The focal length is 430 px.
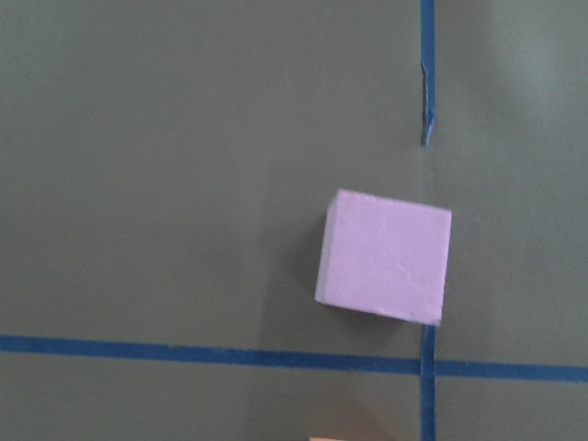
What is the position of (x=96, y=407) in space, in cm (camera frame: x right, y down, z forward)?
(-12.3, 11.6, 26.6)

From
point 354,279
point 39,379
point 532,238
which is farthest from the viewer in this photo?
point 532,238

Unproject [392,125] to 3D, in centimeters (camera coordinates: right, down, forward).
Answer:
(6.8, -6.7, 29.5)

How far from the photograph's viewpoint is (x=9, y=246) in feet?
0.909

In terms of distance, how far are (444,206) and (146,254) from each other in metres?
0.202

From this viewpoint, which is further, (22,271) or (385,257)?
(22,271)

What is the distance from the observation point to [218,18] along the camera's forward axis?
0.302m

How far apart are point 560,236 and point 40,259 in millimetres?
348

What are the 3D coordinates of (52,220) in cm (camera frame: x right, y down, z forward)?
(-15.9, -0.1, 28.0)

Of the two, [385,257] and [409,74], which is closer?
[385,257]

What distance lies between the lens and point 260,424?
0.875 ft

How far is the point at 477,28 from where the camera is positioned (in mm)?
311

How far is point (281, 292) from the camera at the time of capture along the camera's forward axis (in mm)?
279

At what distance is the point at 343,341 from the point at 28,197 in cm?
22.8

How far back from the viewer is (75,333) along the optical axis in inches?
10.68

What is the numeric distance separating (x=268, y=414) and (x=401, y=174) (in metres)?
0.179

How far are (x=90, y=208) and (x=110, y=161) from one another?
0.112ft

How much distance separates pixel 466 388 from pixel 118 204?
25.6cm

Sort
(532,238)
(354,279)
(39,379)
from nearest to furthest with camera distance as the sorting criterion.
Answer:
(354,279) < (39,379) < (532,238)

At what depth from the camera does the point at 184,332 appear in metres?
0.274

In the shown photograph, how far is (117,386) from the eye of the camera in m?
0.268

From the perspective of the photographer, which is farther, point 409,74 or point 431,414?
point 409,74

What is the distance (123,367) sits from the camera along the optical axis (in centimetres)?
26.9
